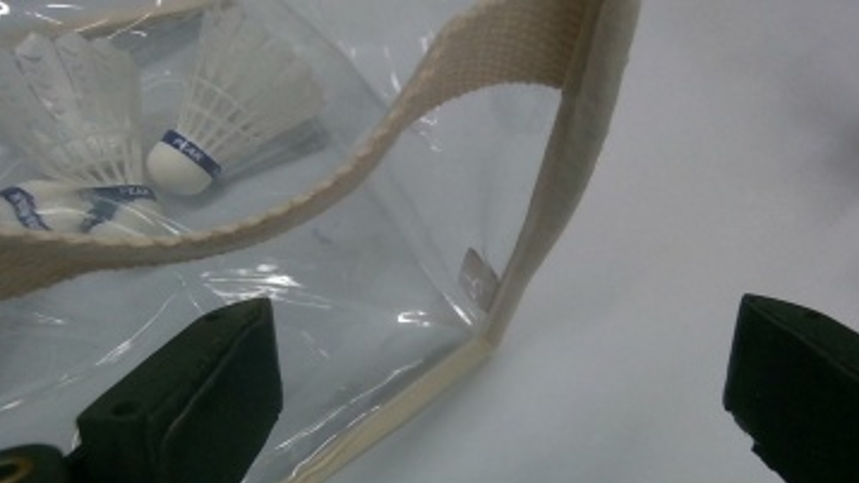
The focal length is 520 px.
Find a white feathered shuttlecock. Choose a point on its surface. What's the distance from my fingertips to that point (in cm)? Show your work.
Where the fingertips would meet: at (499, 318), depth ≈ 11.2 cm
White feathered shuttlecock: at (53, 90), depth ≈ 22.4 cm
Ahead = object depth - fingertip depth = 22.4 - 11.2 = 11.2 cm
Right of the fingertips ≈ -18.3 cm
Down from the fingertips ≈ -9.2 cm
Distance = √(ahead² + right² + down²) = √(11.2² + (-18.3)² + (-9.2)²) = 23.3 cm
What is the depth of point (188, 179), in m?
0.223
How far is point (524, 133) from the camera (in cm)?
31.2
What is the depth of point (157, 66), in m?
0.260
